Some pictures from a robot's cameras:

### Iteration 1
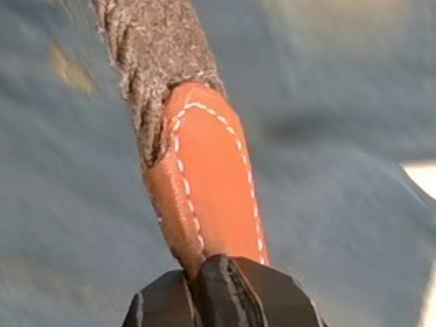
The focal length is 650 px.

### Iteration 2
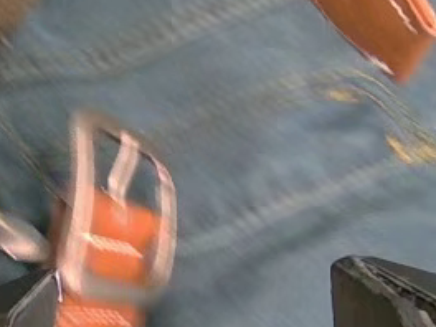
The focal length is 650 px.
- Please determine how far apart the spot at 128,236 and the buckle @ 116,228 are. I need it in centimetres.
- 0.5 cm
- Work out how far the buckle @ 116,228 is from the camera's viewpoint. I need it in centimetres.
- 16.6 cm
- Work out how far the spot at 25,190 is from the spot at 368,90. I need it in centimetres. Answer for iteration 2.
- 12.8 cm
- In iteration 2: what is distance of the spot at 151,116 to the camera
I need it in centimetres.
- 21.7 cm
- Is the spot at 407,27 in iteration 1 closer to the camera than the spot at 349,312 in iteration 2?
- no
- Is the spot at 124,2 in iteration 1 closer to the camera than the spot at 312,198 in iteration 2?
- yes
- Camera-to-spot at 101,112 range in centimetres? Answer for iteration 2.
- 21.3 cm
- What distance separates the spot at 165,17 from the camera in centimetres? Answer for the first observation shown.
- 10.5 cm
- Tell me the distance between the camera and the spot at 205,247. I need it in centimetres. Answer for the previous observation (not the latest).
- 9.2 cm
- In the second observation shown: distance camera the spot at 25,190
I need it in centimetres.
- 18.7 cm
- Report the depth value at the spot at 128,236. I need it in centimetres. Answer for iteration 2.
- 16.9 cm
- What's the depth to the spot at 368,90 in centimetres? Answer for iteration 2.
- 24.1 cm
